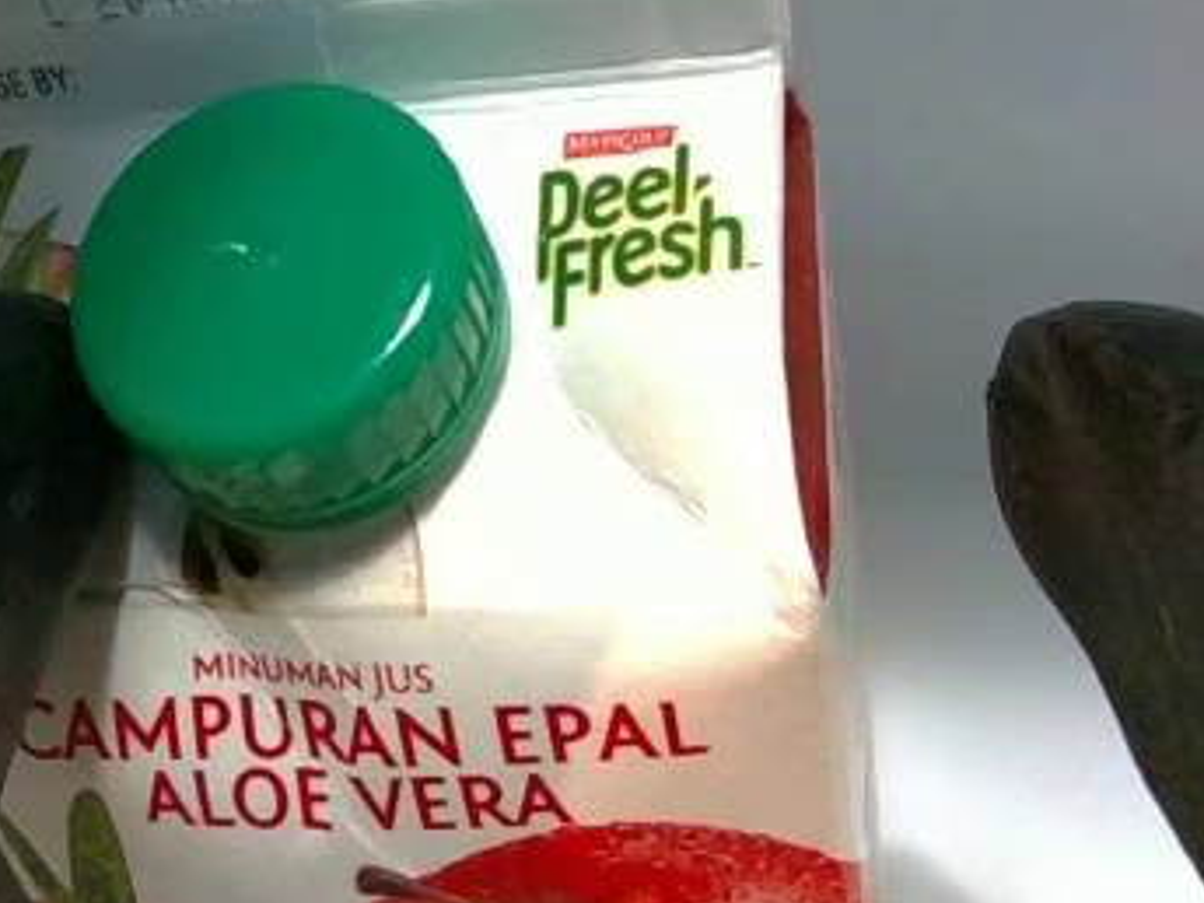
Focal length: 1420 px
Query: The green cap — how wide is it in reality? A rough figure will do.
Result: Just about 25 mm.
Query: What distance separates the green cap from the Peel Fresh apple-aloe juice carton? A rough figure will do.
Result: Around 21 mm.
